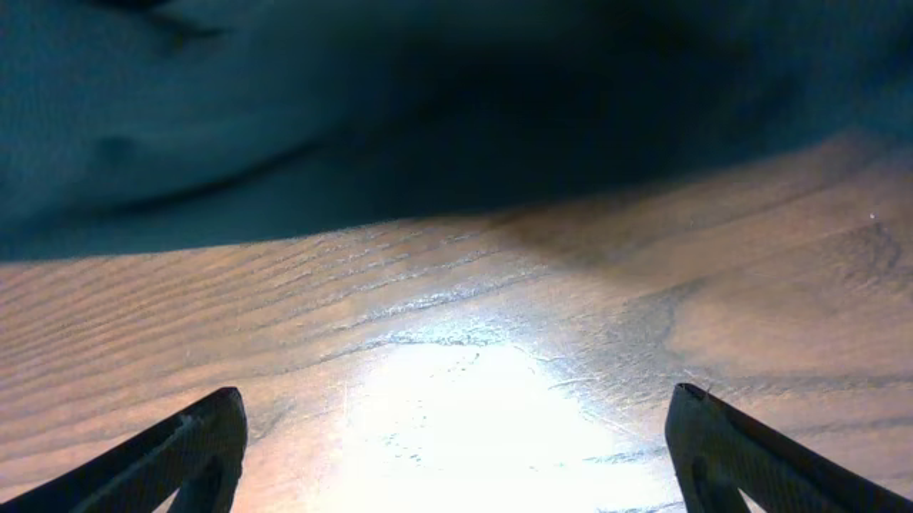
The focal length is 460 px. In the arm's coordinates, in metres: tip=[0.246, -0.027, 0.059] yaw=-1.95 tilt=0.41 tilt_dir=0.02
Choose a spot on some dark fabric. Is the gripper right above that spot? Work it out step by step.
Dark fabric: pixel (220, 121)
Where the gripper would land: (486, 340)
Gap right in the picture ≈ -0.104 m
Gap up in the picture ≈ 0.081 m
Picture right, in the arm's axes = (cos(yaw), sin(yaw)) = (cos(-1.95), sin(-1.95)) = (-0.370, -0.929)
Picture up, in the arm's axes = (-sin(yaw), cos(yaw)) = (0.929, -0.370)
Move = gap right * picture right + gap up * picture up = -0.104 * (-0.370, -0.929) + 0.081 * (0.929, -0.370) = (0.114, 0.067) m
Goal = tip + move = (0.246, -0.027) + (0.114, 0.067) = (0.360, 0.040) m
Length of the move = sqrt(0.114^2 + 0.067^2) = 0.132 m
Lined up (within 0.02 m)? 0.132 >= 0.02, so no
